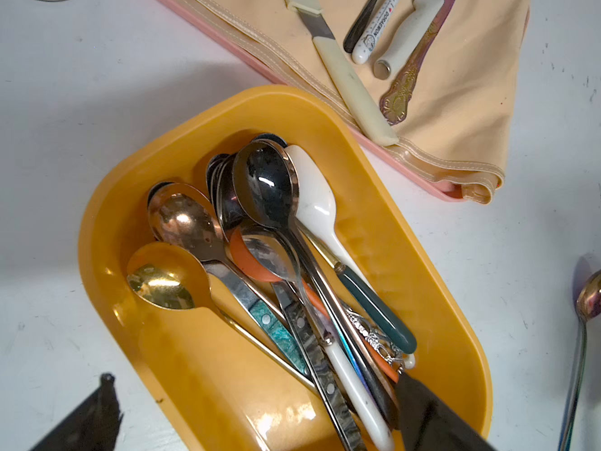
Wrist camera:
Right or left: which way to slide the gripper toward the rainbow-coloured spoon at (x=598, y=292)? right
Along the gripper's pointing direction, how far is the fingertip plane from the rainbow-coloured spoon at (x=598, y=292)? around 7.2 in
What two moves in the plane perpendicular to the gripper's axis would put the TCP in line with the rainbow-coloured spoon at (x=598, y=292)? right: 13.7 in and down: 4.4 in
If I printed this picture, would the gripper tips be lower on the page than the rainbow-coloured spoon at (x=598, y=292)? yes
